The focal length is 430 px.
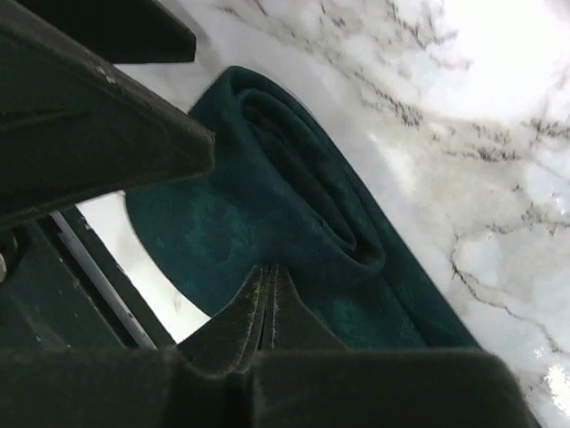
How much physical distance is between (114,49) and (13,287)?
20.9 cm

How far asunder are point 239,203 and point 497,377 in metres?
0.118

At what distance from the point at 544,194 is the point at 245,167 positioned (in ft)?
0.335

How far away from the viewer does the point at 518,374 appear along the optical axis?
0.162 meters

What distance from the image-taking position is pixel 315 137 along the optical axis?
0.548ft

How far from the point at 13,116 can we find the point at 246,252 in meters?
0.079

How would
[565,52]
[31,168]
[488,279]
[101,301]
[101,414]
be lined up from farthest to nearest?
[101,301] > [488,279] > [565,52] > [31,168] > [101,414]

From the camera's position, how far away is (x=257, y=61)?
183mm

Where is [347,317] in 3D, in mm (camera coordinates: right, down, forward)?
(23, 38, 161)

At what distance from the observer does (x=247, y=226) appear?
0.478 ft

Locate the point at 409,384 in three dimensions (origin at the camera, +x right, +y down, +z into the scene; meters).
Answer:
(0.009, 0.013, 0.032)

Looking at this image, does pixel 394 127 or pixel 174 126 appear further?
pixel 394 127

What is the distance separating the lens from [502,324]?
0.161 meters

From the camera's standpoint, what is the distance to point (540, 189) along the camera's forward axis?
14.6cm

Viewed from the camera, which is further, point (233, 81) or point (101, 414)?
point (233, 81)

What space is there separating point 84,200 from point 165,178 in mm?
22

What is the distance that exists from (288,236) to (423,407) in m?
0.112

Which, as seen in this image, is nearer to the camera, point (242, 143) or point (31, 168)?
point (31, 168)

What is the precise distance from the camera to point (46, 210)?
108 millimetres

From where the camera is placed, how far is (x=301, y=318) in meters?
0.095

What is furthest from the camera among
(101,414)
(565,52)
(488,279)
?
(488,279)

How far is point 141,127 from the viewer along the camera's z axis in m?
0.107

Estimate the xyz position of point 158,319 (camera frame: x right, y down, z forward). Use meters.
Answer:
(-0.071, 0.059, 0.242)
